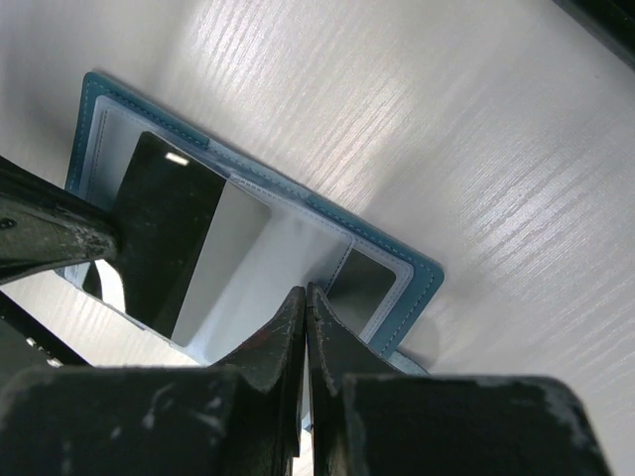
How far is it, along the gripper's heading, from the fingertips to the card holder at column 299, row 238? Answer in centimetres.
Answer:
1.3 centimeters more.
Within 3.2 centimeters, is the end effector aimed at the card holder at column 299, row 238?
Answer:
Yes.
